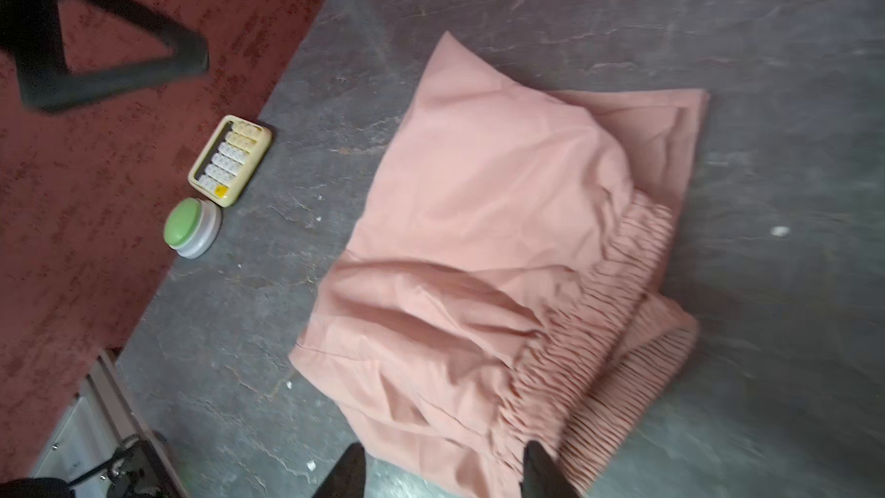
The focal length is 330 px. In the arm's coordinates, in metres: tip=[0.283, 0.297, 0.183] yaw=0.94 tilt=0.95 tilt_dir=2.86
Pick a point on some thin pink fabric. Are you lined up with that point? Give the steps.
Thin pink fabric: at (492, 332)
Where the gripper would land if lowered straight down: (538, 441)
Offset right in the image ≈ -0.011 m
Offset up in the image ≈ 0.061 m
Image right, in the arm's axes = (cos(yaw), sin(yaw)) = (cos(0.94), sin(0.94)) = (0.590, 0.808)
Image up, in the arm's axes = (-sin(yaw), cos(yaw)) = (-0.808, 0.590)
Move = offset right × image right + offset up × image up = -0.011 × (0.590, 0.808) + 0.061 × (-0.808, 0.590) = (-0.056, 0.027) m
Target = tip + move = (0.283, 0.297) + (-0.056, 0.027) = (0.227, 0.324) m
Distance to move = √((-0.056)² + 0.027²) = 0.062 m
Lined up (within 0.02 m)? 0.062 ≥ 0.02, so no
